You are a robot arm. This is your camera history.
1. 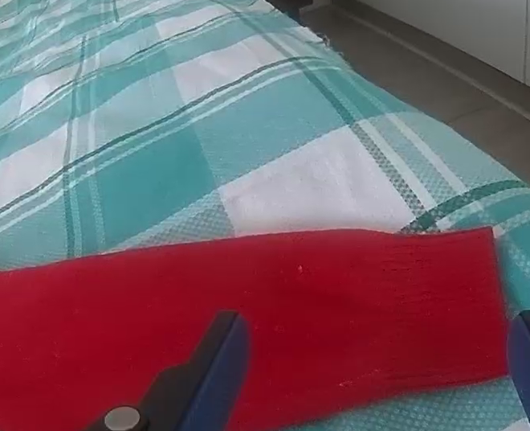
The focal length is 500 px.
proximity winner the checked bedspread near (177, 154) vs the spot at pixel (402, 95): the checked bedspread near (177, 154)
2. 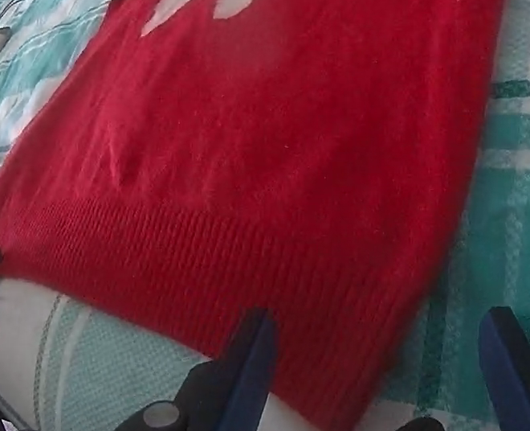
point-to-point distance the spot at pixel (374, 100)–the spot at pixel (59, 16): 55 cm
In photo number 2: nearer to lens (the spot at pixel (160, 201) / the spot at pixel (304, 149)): the spot at pixel (304, 149)
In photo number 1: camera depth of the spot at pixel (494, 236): 19 cm
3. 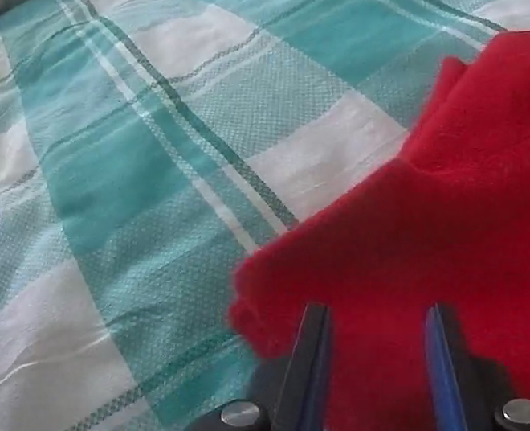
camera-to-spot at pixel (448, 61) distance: 24 cm
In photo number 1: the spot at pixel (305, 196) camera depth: 24 cm
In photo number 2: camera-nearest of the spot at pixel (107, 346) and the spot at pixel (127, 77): the spot at pixel (107, 346)
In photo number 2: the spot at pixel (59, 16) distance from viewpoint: 56 cm
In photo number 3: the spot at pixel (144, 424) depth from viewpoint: 17 cm
